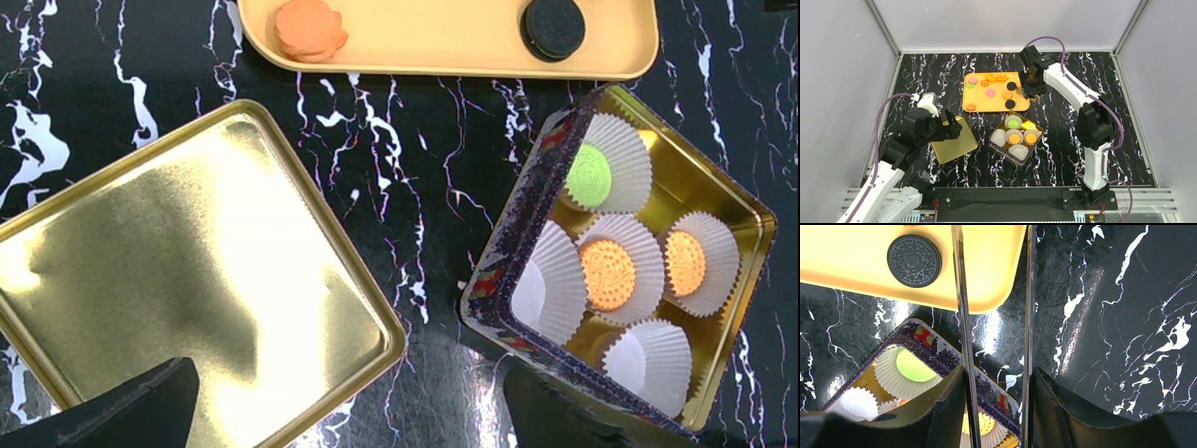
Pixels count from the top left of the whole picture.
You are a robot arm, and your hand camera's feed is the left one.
the black cookie near 553,24 grasp width (cm) = 4.5
estimated 3D distance, the tray near 441,29 to the black cookie near 553,24 (cm) = 8.1
